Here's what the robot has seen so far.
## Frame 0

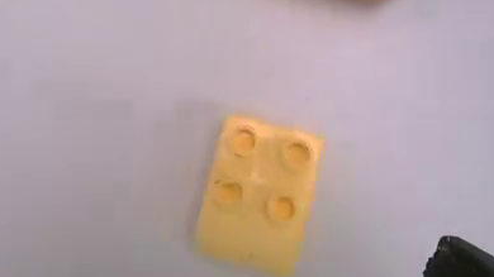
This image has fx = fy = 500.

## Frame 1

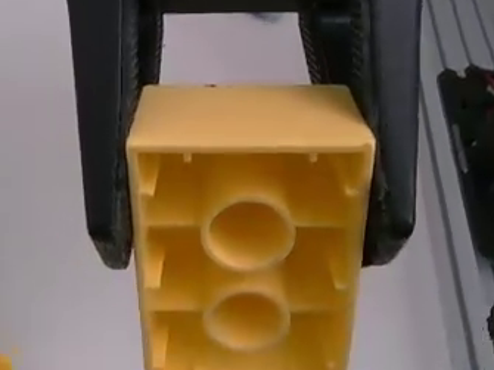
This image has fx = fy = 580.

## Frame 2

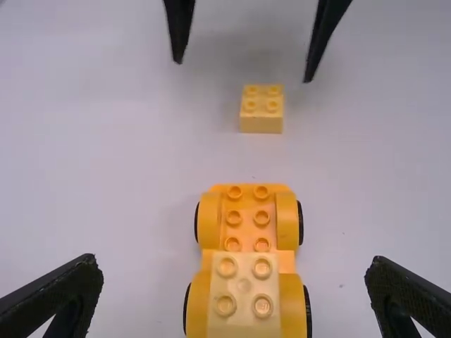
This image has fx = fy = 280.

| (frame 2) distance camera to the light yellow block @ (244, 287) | 12.3cm |
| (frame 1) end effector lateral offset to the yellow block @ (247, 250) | right by 0.4cm |
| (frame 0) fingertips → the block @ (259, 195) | 6.0cm |
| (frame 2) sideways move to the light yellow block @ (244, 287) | right by 0.5cm |
